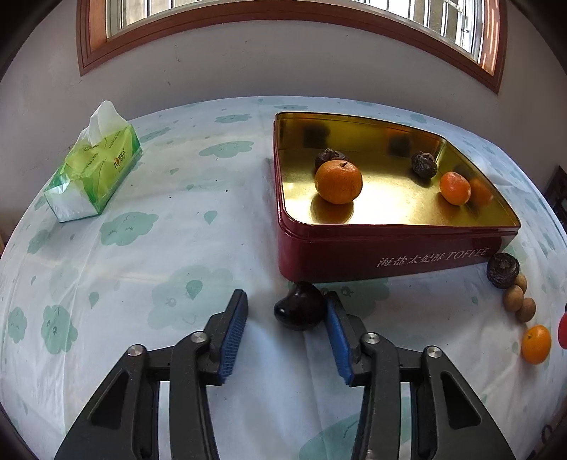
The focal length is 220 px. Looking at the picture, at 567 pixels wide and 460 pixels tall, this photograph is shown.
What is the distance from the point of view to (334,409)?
0.086m

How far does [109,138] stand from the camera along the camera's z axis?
0.186 metres

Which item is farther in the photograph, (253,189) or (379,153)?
(379,153)

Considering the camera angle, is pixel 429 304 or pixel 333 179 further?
pixel 333 179

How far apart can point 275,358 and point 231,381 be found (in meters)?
0.028

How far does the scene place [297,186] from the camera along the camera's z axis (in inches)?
7.85

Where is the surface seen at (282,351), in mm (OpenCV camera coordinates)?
(-1, 61, 108)

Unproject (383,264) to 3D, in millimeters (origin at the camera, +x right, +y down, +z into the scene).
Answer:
(62, 16, 125)

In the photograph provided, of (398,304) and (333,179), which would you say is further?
(333,179)

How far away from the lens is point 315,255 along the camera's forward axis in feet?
0.374

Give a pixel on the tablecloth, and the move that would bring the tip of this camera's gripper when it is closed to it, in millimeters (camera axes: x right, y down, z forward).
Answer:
(142, 254), offset (-112, -23, 14)

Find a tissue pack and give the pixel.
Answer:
[94, 173]

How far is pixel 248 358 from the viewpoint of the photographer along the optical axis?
0.105 metres

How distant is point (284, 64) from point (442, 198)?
1.711 feet

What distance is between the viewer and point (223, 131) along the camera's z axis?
291 mm

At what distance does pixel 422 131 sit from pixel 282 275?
25.9 centimetres

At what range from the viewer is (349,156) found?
0.795 feet

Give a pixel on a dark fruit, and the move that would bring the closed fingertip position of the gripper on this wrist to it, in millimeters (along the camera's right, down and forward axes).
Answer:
(299,311), offset (8, 2, -25)

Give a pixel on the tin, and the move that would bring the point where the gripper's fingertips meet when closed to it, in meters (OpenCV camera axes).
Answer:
(354, 254), offset (0.038, -0.027, -0.016)

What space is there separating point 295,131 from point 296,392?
24.3 cm

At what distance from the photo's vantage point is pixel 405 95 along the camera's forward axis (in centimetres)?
50.2
